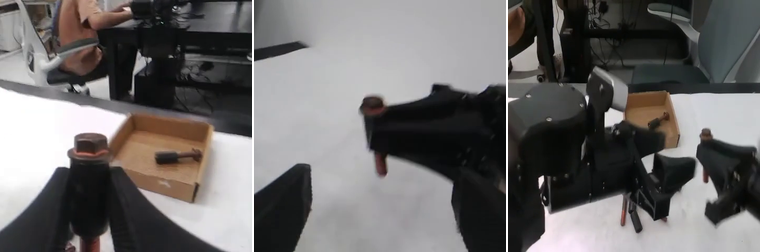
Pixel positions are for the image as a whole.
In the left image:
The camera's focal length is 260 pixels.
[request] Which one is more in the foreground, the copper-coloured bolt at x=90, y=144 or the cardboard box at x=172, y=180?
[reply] copper-coloured bolt
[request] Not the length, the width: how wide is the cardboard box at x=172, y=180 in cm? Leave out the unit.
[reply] 15.5
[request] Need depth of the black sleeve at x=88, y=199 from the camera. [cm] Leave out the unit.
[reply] 11.1
